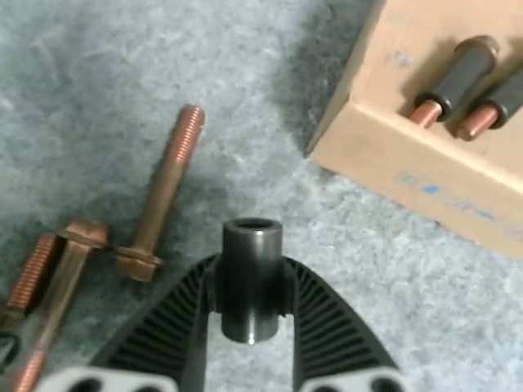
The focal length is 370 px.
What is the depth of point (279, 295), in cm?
11.5
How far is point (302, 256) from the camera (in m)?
0.149
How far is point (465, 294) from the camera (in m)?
0.158
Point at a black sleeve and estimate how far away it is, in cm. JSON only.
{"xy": [252, 245], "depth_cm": 10.9}
